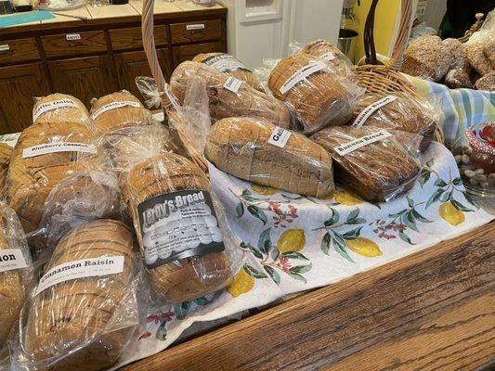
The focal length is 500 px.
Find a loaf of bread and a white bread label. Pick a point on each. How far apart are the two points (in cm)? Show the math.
Loaf of bread: at (195, 222), depth ≈ 65.6 cm
White bread label: at (81, 270), depth ≈ 61.7 cm
Offset across the image ≈ 14.7 cm
Depth offset = 65.6 − 61.7 = 3.9 cm
Distance = √(offset across the image² + depth offset²) = √(14.7² + 3.9²) = 15.2 cm
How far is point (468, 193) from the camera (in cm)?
89.7
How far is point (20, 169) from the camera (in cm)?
73.8
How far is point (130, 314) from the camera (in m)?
0.611
